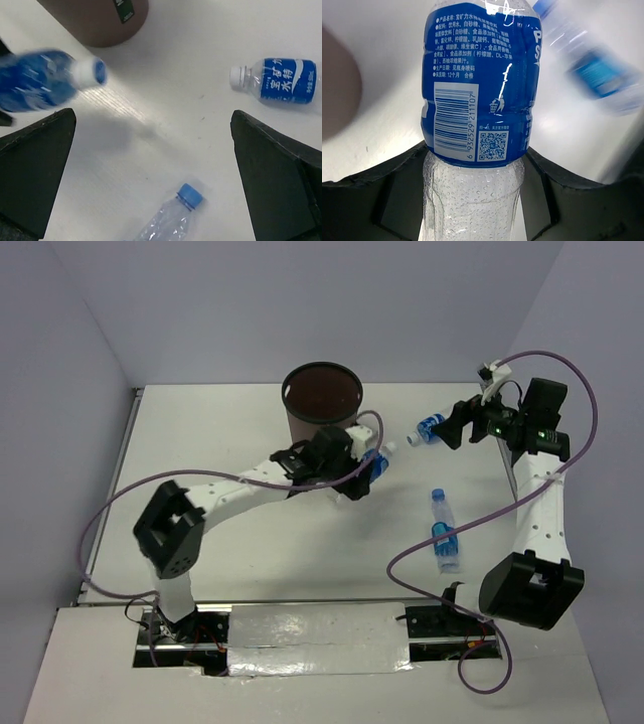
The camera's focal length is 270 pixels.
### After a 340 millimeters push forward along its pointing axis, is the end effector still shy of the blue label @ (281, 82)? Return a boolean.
False

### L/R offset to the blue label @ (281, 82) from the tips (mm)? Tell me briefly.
Should be 170 millimeters right.

